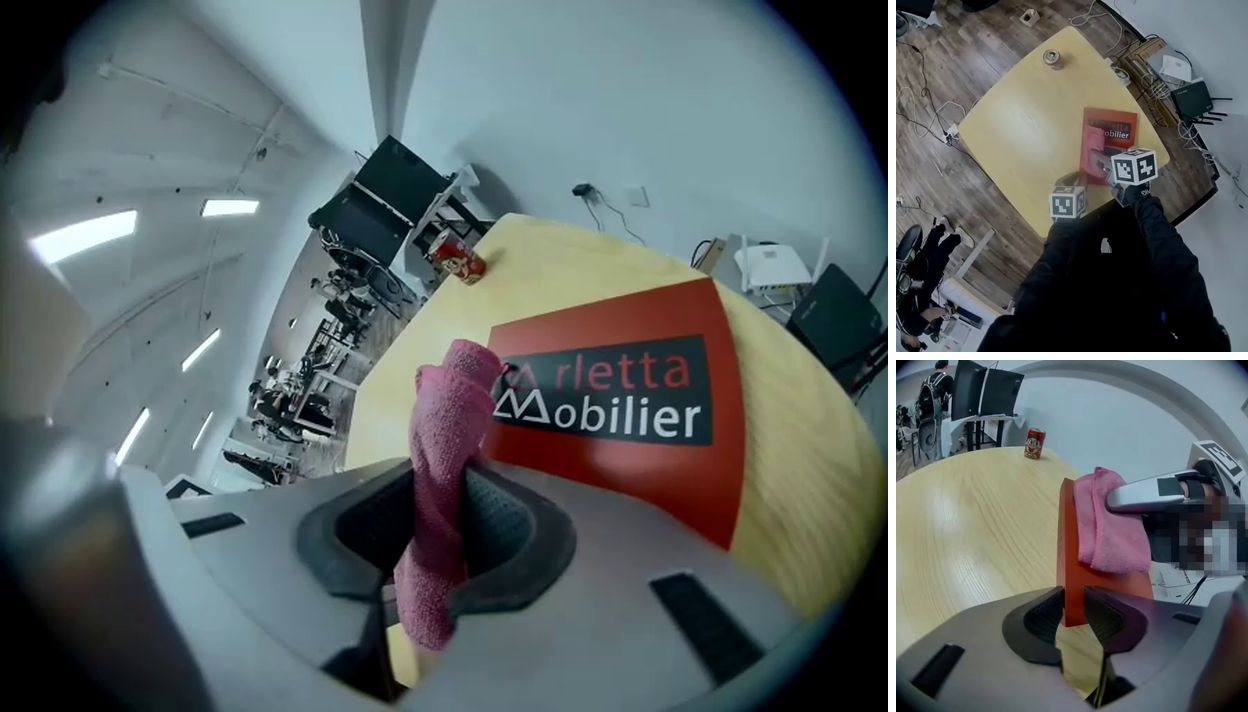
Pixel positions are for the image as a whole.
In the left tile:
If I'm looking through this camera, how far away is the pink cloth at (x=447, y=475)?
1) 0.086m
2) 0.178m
1

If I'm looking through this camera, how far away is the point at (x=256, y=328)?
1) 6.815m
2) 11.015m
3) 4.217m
3

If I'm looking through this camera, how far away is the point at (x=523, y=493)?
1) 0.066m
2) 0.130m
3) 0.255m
1

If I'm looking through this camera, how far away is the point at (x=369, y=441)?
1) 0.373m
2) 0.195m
1

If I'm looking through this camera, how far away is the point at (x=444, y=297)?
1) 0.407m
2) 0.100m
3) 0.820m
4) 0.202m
1

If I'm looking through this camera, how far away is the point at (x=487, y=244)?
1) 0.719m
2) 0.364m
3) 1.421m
2

